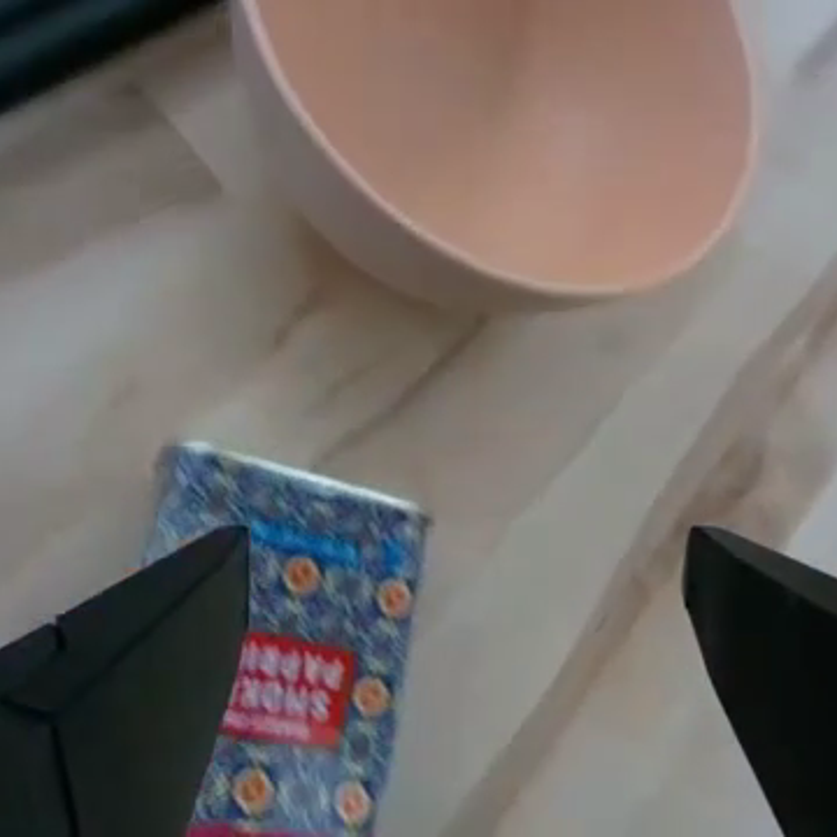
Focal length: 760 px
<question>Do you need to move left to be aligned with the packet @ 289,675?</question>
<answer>yes</answer>
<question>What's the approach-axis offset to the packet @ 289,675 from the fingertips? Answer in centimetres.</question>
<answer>4 centimetres</answer>
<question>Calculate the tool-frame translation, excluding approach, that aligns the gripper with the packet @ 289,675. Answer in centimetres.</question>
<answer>4 centimetres left; 5 centimetres down</answer>
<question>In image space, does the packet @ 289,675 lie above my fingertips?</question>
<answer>no</answer>
